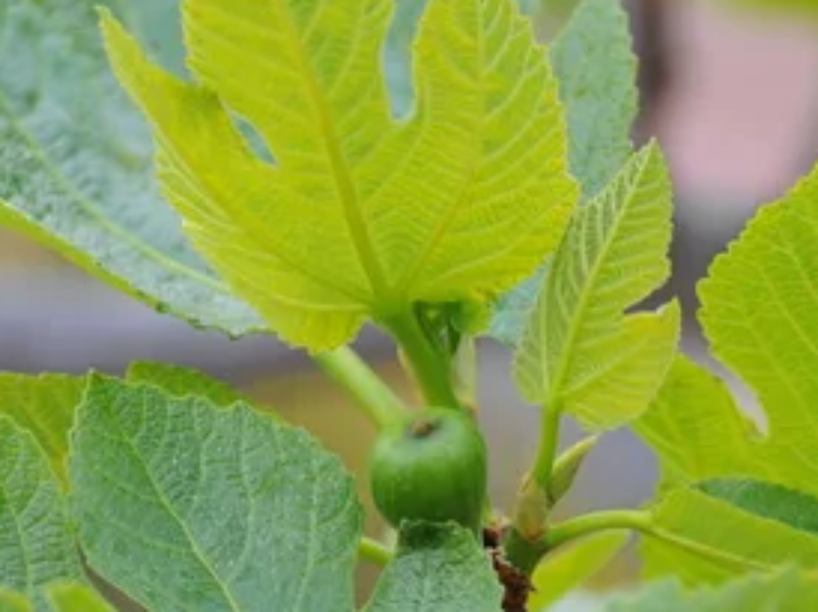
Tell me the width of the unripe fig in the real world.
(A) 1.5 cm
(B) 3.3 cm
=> (A)
